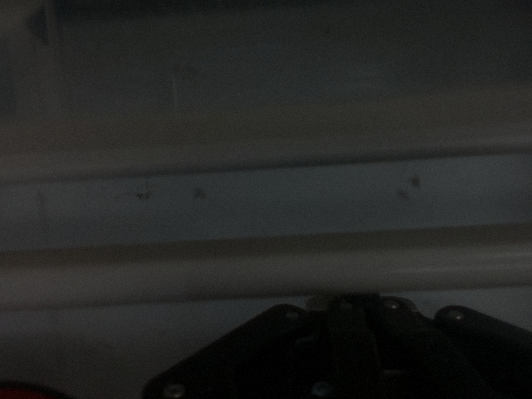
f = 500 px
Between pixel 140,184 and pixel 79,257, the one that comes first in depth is pixel 79,257.
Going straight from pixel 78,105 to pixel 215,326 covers 16.7 centimetres.
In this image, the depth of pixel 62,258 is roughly 17.4 centimetres.
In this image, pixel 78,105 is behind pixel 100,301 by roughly 15.6 centimetres.
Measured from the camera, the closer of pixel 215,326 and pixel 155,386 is pixel 155,386.
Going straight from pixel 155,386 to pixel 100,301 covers 7.7 centimetres.
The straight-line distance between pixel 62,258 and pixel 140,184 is 14.3 centimetres.
